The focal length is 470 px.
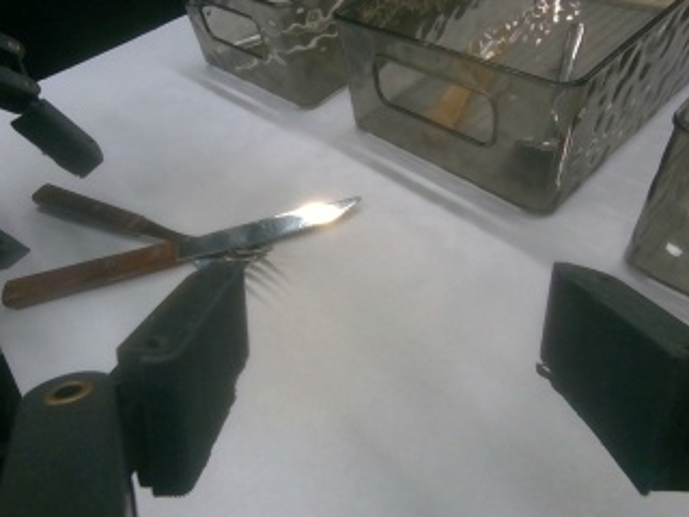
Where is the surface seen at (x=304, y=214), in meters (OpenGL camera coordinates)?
(-0.023, 0.026, -0.273)

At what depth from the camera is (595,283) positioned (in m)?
0.086

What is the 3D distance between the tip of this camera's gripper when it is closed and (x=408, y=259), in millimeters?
131

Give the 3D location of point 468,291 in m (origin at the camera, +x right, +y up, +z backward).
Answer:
(0.059, -0.016, -0.222)

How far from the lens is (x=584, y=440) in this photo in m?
0.171

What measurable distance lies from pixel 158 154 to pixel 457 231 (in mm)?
227

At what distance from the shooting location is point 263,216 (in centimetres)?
28.0

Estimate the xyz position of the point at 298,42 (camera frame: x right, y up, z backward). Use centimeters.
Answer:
(-3.1, 14.5, -31.3)

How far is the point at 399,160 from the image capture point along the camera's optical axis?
0.965 ft

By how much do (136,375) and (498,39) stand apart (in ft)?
1.276

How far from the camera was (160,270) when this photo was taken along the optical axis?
26.4 centimetres

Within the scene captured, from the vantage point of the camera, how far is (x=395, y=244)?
24.9 centimetres

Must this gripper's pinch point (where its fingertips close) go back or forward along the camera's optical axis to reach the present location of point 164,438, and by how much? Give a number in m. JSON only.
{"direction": "back", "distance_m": 0.045}

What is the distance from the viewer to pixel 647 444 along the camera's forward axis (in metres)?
0.070

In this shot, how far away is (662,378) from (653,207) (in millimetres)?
149

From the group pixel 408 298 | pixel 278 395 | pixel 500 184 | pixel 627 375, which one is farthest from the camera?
pixel 500 184

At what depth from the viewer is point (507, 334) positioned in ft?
0.668

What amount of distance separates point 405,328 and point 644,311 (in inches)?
5.58

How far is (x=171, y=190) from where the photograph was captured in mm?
312

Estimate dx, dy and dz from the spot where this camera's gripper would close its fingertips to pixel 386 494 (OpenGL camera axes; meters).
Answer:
(0.005, -0.079, -0.058)

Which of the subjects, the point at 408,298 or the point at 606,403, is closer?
the point at 606,403

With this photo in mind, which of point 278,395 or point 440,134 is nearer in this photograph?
point 278,395

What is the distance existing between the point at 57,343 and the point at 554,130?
0.263 m

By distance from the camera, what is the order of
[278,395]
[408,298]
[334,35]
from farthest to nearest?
[334,35]
[408,298]
[278,395]

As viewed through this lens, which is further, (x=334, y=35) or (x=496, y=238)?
(x=334, y=35)

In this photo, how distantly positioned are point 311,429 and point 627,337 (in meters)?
0.143

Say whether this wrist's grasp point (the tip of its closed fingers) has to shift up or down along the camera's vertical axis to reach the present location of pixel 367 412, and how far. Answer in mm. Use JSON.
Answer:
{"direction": "down", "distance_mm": 56}
